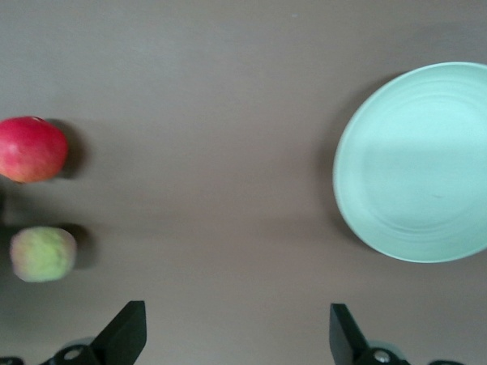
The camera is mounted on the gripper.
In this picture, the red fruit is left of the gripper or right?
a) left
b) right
a) left
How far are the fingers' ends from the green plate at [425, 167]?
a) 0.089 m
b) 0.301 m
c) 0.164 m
b) 0.301 m
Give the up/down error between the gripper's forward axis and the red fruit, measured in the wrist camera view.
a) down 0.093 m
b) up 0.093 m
b) up 0.093 m
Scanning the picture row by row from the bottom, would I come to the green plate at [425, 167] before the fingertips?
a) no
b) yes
a) no
